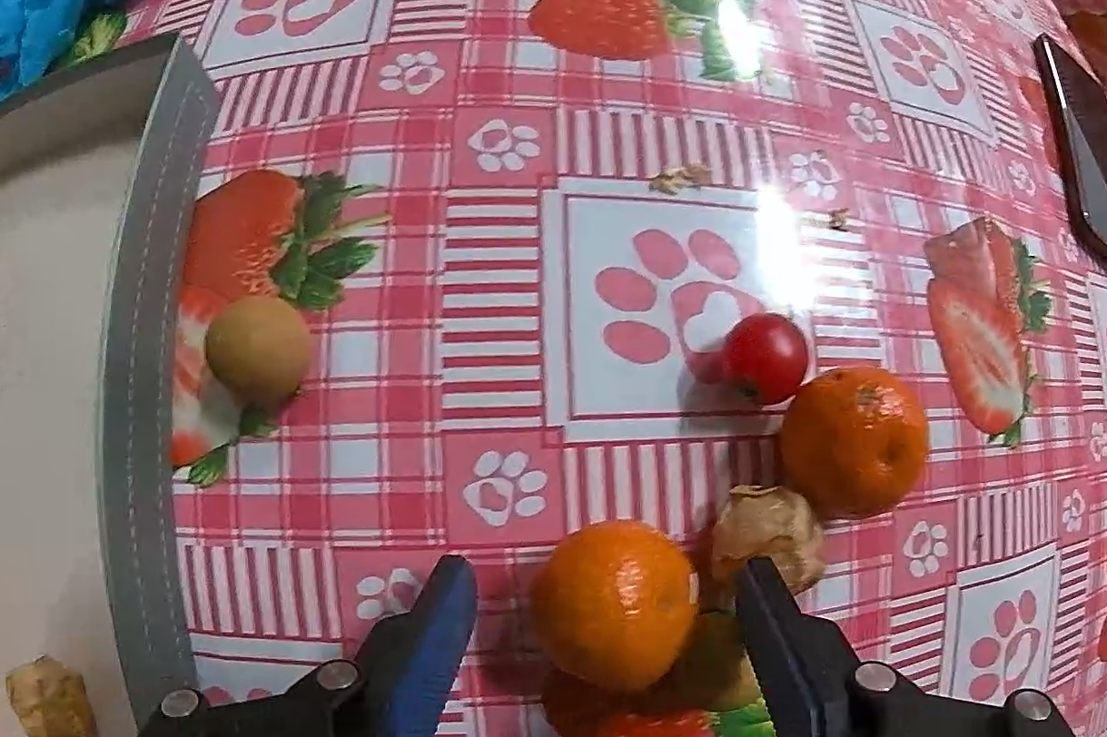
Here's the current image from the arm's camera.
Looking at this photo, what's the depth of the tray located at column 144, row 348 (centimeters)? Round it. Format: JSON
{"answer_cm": 10}

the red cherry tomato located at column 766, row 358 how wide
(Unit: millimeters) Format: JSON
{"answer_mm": 22}

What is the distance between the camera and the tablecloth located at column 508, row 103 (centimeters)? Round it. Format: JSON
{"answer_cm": 15}

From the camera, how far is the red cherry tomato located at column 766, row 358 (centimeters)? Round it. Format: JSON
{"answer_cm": 13}

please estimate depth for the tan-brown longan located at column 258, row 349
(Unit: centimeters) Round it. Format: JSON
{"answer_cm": 11}

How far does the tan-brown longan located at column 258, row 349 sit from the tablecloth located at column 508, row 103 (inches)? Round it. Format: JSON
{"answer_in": 4}

